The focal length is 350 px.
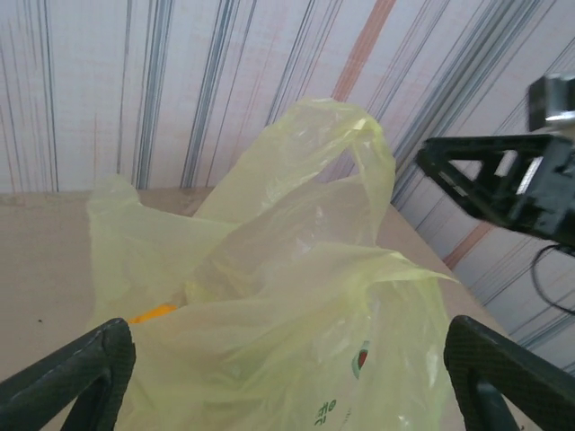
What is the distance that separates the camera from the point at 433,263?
0.768 meters

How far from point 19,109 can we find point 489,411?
56.9cm

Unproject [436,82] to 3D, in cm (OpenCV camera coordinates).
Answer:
(33.9, -29.2, 77.3)

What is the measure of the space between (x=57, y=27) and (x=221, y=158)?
0.313 m

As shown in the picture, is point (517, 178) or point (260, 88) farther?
point (260, 88)

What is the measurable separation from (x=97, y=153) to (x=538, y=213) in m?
0.563

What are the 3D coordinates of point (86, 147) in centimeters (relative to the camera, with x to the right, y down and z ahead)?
(-29.9, -9.9, 52.6)

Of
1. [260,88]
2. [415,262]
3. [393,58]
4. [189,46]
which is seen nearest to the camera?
[189,46]

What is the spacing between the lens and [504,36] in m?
0.704

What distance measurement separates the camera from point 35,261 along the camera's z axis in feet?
1.500

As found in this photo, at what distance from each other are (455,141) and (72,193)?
0.555 m

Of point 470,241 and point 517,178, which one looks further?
point 470,241

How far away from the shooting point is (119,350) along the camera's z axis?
3.53 inches

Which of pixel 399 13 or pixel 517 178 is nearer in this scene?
pixel 517 178

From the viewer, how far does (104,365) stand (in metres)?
0.084

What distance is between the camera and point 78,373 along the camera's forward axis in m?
0.075

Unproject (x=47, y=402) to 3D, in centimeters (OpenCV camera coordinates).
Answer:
(-4.5, 3.6, 6.6)

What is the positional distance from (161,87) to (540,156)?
47.5cm

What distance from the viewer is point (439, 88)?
79.0 centimetres

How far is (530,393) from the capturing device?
0.066 metres

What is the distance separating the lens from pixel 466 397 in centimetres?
8.4

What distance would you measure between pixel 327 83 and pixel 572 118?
17.42 inches

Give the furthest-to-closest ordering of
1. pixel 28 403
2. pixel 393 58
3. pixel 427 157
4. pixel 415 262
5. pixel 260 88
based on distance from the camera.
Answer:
1. pixel 415 262
2. pixel 393 58
3. pixel 260 88
4. pixel 427 157
5. pixel 28 403
